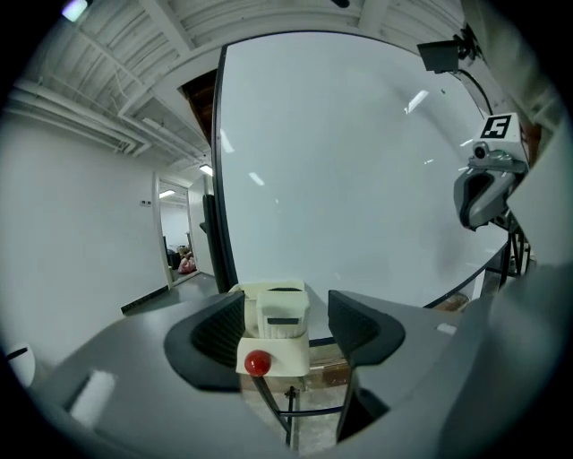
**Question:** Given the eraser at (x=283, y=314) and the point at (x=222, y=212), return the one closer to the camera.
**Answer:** eraser at (x=283, y=314)

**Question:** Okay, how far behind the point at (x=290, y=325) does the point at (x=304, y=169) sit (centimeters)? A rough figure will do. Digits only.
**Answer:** 9

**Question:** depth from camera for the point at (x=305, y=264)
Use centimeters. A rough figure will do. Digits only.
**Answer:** 22

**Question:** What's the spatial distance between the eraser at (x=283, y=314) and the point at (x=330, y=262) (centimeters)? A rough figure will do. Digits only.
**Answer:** 13

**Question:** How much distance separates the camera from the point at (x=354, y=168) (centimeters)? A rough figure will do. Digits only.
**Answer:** 21

